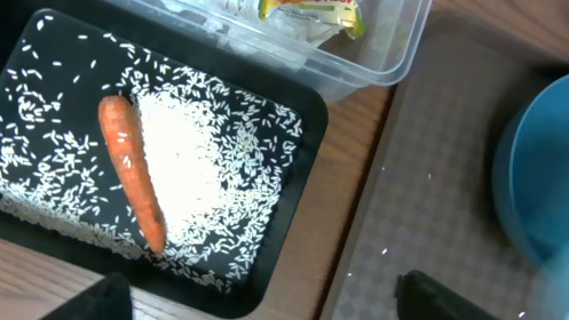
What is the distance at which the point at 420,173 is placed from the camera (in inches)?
13.80

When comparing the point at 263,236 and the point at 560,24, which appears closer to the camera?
the point at 263,236

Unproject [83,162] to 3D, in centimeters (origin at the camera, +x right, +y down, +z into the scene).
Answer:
(-16.5, 0.2, 29.2)

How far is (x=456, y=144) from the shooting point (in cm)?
36.1

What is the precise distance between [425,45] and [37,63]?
349 millimetres

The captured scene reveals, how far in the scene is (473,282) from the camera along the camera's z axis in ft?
1.143

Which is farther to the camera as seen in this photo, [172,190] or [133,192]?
[172,190]

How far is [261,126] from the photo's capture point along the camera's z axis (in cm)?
32.5

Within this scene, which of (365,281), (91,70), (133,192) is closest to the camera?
(133,192)

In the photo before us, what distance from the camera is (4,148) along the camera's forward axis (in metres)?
0.282

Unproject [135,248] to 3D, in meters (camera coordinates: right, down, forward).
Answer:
(-0.121, 0.072, 0.293)

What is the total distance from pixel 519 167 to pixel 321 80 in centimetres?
22.5

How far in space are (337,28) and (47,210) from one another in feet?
0.918

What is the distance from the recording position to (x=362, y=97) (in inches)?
13.74

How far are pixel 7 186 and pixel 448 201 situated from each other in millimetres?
378

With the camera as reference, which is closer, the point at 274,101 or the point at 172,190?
the point at 172,190

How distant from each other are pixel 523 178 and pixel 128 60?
38.1 centimetres

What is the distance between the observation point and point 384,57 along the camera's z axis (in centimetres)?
28.0

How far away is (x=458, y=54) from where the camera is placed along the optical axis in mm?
373

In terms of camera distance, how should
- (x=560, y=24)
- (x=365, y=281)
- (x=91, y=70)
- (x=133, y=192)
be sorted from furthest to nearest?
(x=560, y=24) > (x=365, y=281) > (x=91, y=70) > (x=133, y=192)

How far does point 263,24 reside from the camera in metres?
0.304

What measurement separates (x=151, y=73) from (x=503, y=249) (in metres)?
0.358

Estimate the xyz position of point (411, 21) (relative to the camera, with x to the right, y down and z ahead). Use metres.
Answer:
(0.088, -0.096, 0.263)
